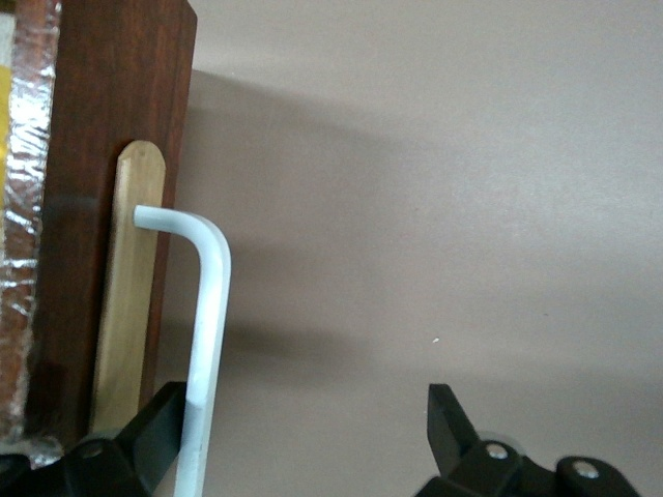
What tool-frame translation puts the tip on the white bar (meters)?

Shift 0.037 m to the left, 0.073 m up and 0.024 m back.

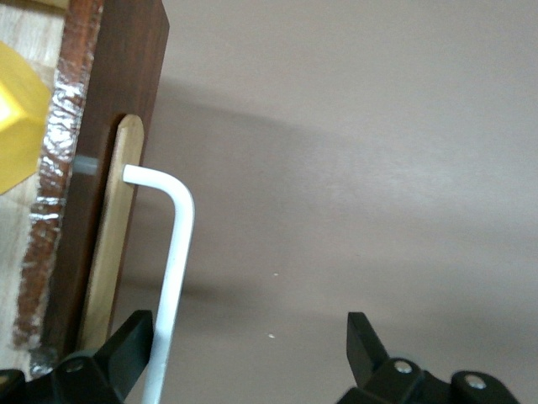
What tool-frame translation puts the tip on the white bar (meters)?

Shift 0.046 m to the left, 0.077 m up and 0.018 m back.

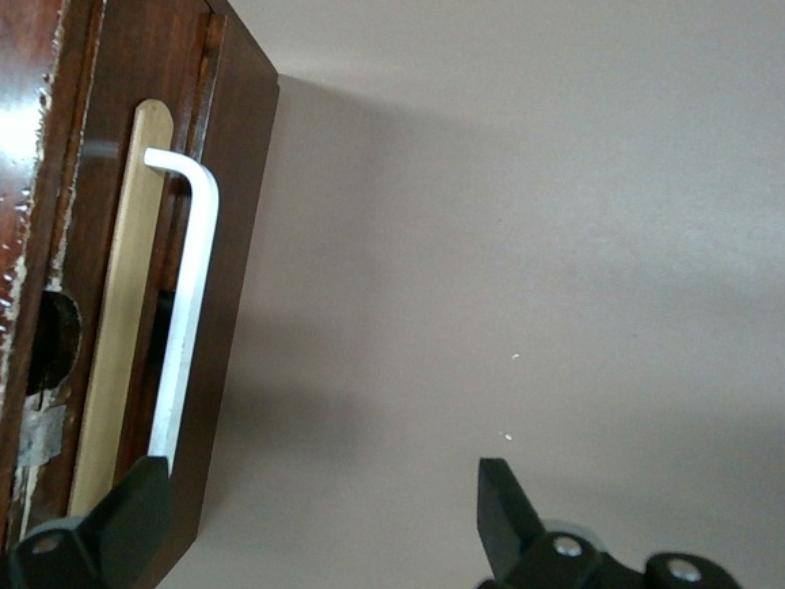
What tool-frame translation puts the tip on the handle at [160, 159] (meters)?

Shift 0.071 m to the left, 0.110 m up and 0.063 m forward.

